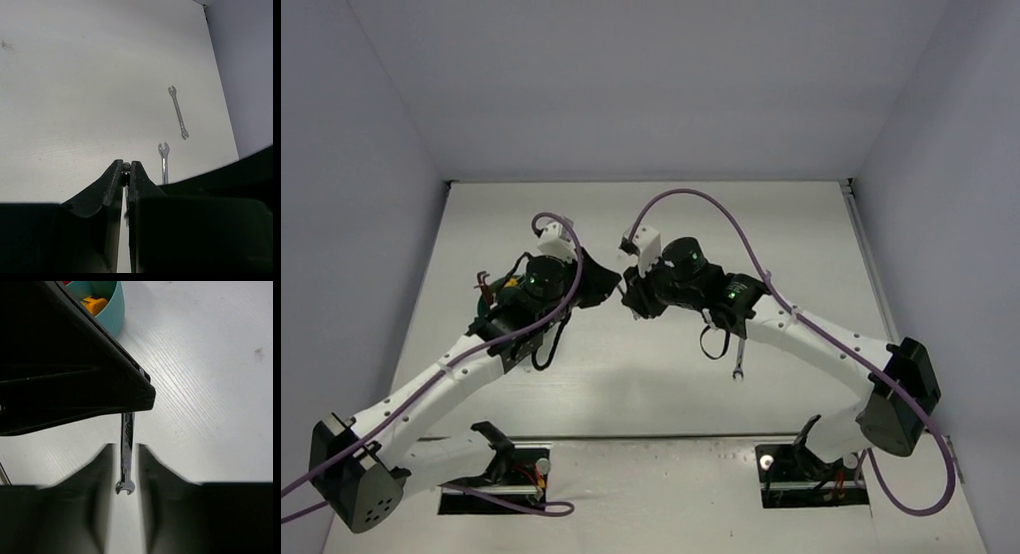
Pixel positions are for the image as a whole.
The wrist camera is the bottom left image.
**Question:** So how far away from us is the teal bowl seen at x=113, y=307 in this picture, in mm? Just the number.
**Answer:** 303

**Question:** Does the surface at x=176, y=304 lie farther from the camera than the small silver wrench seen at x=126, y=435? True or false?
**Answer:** true

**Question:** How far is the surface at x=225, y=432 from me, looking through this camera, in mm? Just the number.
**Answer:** 339

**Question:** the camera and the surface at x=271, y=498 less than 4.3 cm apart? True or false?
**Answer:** true

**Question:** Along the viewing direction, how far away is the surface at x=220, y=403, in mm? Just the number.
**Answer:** 348

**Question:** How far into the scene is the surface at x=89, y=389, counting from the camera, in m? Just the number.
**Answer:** 0.101

